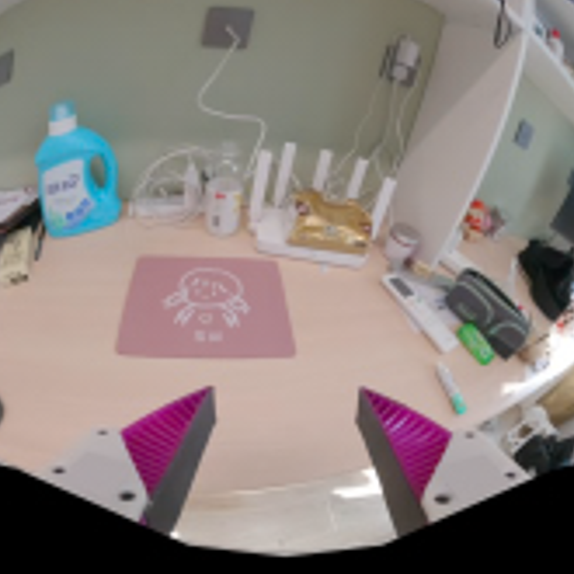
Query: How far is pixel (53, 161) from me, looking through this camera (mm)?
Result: I'd estimate 390 mm.
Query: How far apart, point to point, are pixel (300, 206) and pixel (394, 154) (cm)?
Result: It's about 33.6 cm.
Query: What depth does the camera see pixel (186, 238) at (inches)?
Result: Looks like 22.6 in.
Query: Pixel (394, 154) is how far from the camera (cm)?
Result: Somewhere near 68.0 cm.
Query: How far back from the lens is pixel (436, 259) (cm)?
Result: Close to 60.2 cm.
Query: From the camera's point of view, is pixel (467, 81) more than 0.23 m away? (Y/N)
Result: Y
